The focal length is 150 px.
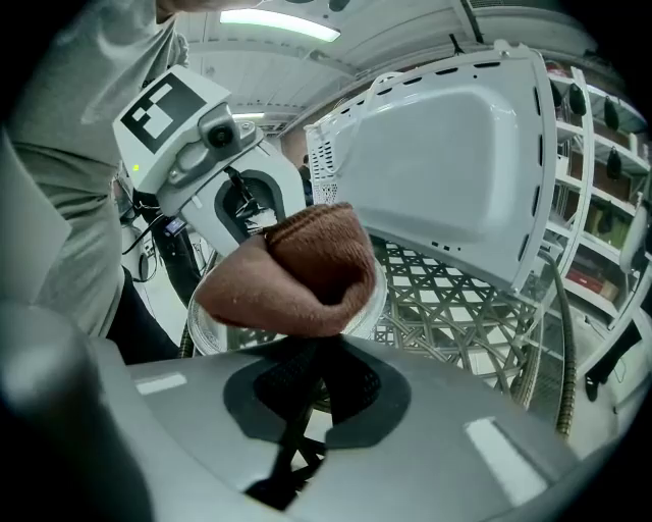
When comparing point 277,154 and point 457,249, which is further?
point 457,249

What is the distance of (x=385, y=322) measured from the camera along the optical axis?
14.5 centimetres

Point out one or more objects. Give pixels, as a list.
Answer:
- cloth [290,280]

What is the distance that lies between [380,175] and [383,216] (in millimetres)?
61

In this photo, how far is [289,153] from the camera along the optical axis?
4029 millimetres

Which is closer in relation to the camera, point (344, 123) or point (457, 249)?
point (457, 249)

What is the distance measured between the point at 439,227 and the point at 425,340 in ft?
0.41

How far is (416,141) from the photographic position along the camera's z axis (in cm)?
12.9

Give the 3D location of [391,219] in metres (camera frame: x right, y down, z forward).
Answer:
(0.096, -0.059, 0.213)

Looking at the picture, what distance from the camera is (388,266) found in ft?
0.77

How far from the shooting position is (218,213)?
10.1cm

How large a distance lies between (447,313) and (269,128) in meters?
5.82

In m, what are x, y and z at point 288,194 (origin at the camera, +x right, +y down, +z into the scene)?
(-0.030, -0.053, 0.116)

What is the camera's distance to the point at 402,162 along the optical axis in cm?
15.4

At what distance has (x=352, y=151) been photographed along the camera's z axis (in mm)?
212

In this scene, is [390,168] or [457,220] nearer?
[457,220]

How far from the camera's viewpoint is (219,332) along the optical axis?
138 millimetres

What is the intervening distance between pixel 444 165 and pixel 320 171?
0.977ft
